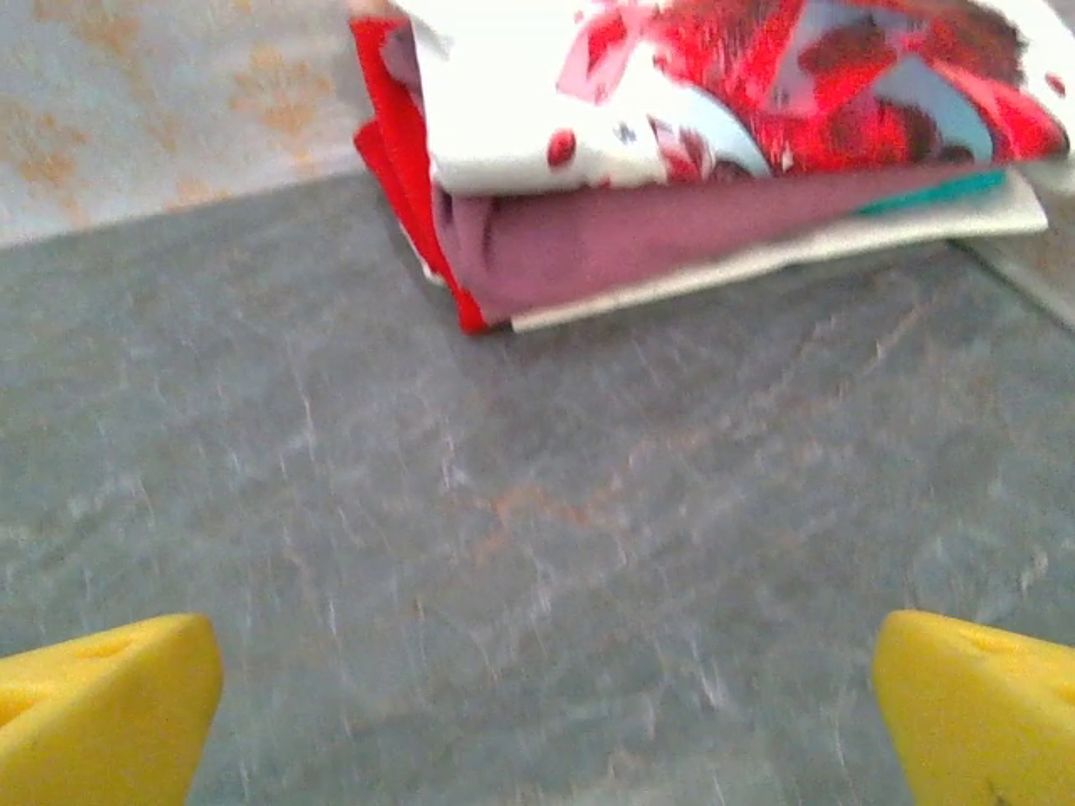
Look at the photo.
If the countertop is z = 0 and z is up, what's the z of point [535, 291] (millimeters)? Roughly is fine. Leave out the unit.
30
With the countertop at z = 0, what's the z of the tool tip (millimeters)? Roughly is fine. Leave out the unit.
80
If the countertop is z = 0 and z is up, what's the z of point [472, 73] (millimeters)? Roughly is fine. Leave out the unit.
92
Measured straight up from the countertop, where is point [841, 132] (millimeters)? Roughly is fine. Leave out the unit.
67
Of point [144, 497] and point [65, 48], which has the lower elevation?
point [144, 497]
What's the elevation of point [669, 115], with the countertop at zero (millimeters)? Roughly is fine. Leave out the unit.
80
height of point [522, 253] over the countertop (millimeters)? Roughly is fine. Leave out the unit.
39
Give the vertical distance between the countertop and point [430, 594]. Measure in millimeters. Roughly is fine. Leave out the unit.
0
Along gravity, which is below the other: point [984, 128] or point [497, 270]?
point [497, 270]
